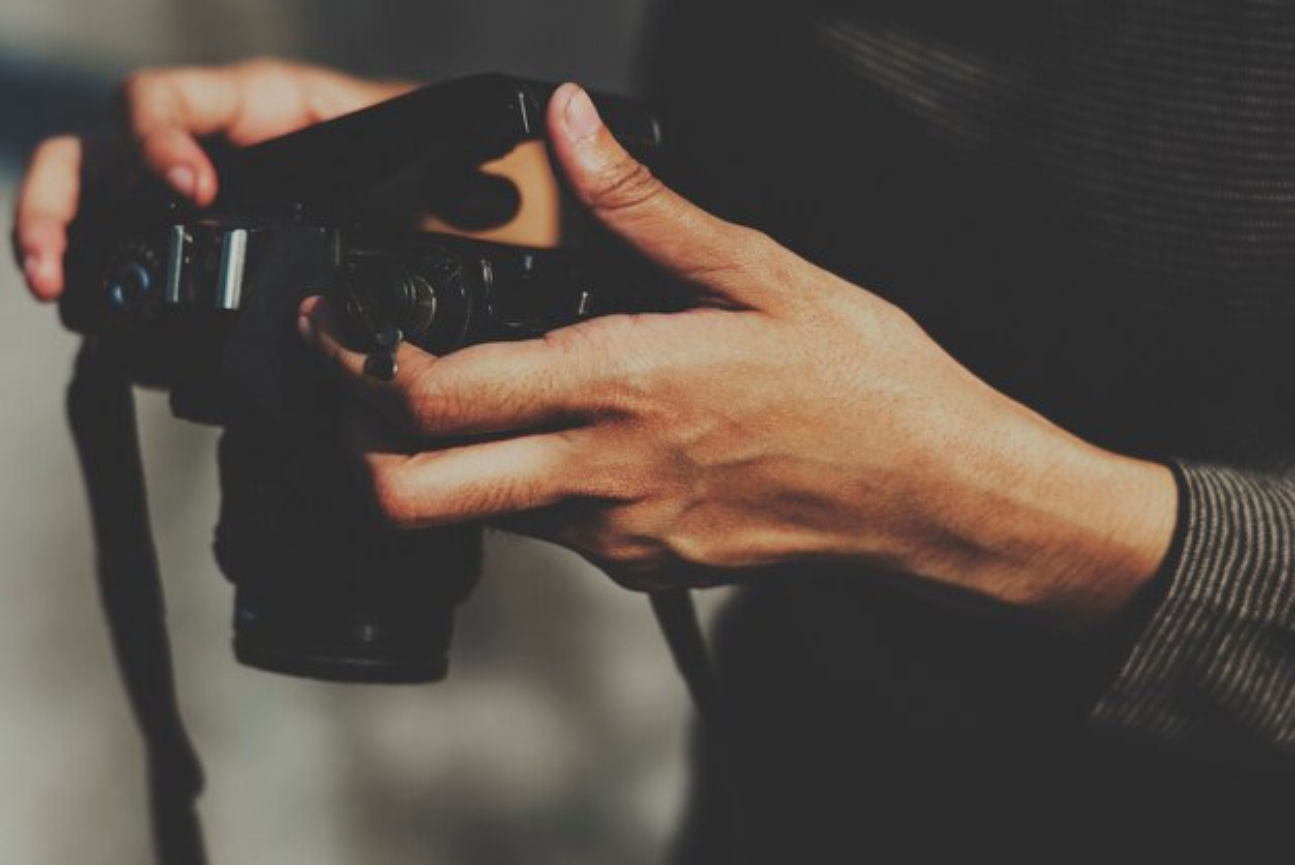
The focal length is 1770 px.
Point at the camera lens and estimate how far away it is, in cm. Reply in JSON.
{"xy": [332, 568], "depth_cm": 42.9}
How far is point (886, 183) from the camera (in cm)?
50.3
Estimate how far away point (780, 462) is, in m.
0.407
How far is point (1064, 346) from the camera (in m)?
0.485
